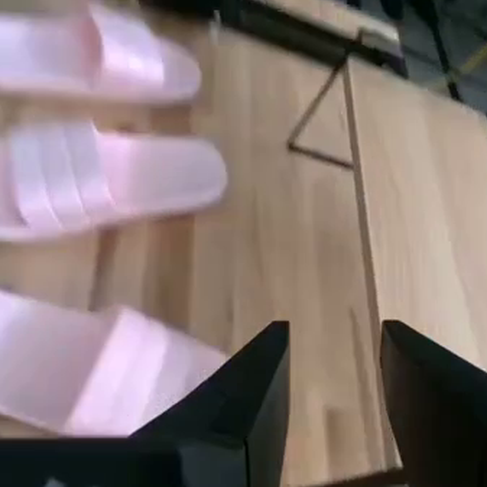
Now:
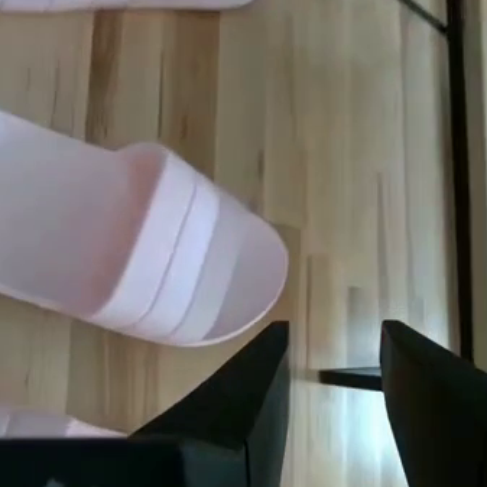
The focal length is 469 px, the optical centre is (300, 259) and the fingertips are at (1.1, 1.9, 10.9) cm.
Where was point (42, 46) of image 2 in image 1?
[63, 256]
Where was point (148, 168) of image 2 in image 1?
[110, 320]
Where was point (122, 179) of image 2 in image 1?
[98, 330]
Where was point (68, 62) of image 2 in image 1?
[79, 263]
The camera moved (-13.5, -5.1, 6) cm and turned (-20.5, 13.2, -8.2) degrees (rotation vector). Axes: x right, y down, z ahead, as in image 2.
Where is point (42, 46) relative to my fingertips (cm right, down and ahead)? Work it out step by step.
Match in image 1: (63, 256)
Lens distortion: small
Without the rotation = (63, 256) rotated by (20.5, -13.2, 8.2) degrees = (-109, 9)
Shift in x = -109 − 42 = -151 px
Pixels from centre = -109 − 300 = -409 px
Depth = (focal length × move right − pixels from centre × move ahead) ÷ shift = (469 × (-13.5) − (-409) × 6) ÷ (-151) = (-6331.5 − (-2454)) ÷ (-151) = -3877.5 ÷ (-151) = 25.7 cm
Right of the camera ≈ -14.3 cm
Down from the camera ≈ -11.8 cm
From the fingertips = (right, down, depth) − fingertips = (-14.3, -11.8, 25.7) − (1.1, 1.9, 10.9) = (-15.4, -13.7, 14.8) cm
Between the fingers? no
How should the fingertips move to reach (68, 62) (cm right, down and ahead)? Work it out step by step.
Match in image 1: (79, 263)
Lens distortion: small
Without the rotation = (79, 263) rotated by (20.5, -13.2, 8.2) degrees = (-84, 23)
Shift in x = -84 − 68 = -152 px
Pixels from centre = -84 − 300 = -384 px
Depth = (focal length × move right − pixels from centre × move ahead) ÷ shift = (469 × (-13.5) − (-384) × 6) ÷ (-152) = (-6331.5 − (-2304)) ÷ (-152) = -4027.5 ÷ (-152) = 26.5 cm
Right of the camera ≈ -13.3 cm
Down from the camera ≈ -11.3 cm
From the fingertips = (right, down, depth) − fingertips = (-13.3, -11.3, 26.5) − (1.1, 1.9, 10.9) = (-14.4, -13.2, 15.6) cm
Between the fingers? no
